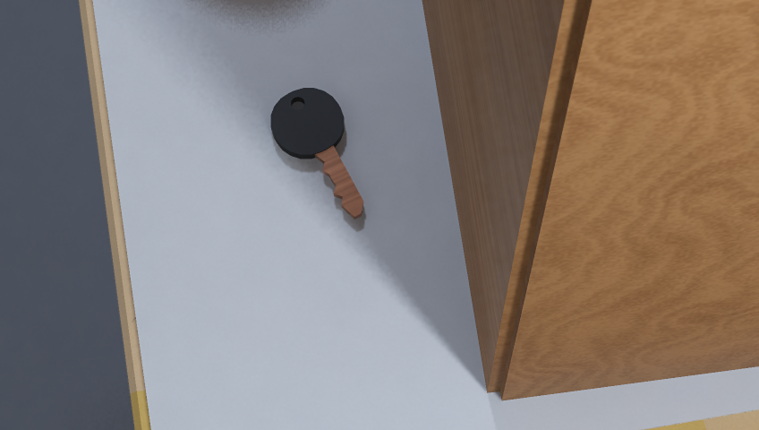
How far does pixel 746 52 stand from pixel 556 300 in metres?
0.120

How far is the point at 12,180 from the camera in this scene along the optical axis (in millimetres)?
1302

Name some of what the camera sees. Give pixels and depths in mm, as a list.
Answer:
- key (316, 139): 522 mm

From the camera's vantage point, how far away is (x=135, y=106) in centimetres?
52.9

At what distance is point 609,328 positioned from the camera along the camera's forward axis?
451 millimetres

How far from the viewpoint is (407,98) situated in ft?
1.741

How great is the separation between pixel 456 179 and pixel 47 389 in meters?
0.785

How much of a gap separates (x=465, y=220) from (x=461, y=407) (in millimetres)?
49

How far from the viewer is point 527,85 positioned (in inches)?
13.76

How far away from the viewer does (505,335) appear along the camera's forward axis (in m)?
0.454

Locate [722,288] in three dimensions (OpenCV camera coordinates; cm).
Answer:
(7.9, 1.7, 43.5)

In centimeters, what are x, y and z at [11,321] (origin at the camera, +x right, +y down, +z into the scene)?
(-24.7, 7.1, 126.4)

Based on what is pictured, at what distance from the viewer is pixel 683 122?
1.120ft

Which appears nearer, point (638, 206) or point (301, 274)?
point (638, 206)

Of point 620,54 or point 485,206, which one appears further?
point 485,206

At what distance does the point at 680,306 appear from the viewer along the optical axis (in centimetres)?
44.3

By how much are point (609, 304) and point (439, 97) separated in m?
0.112

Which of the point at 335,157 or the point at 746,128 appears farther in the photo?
the point at 335,157
